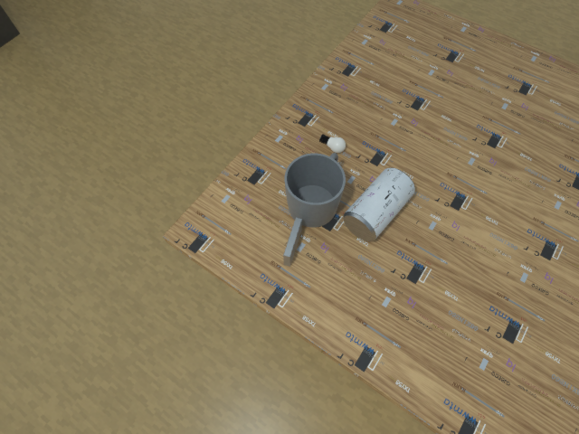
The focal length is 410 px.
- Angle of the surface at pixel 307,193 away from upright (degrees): 90
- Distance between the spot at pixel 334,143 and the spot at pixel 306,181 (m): 0.095
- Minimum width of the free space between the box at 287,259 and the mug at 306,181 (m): 0.006
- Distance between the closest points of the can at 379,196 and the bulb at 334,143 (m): 0.090
